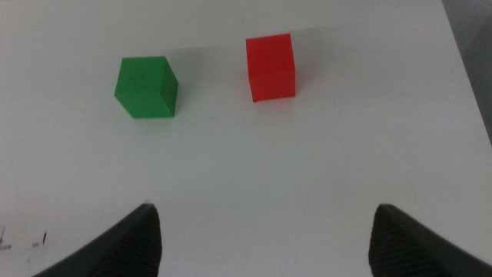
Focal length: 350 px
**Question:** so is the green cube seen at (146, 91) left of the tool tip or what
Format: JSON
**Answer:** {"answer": true}

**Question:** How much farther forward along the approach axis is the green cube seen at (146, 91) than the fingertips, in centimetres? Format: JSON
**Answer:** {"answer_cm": 26.8}

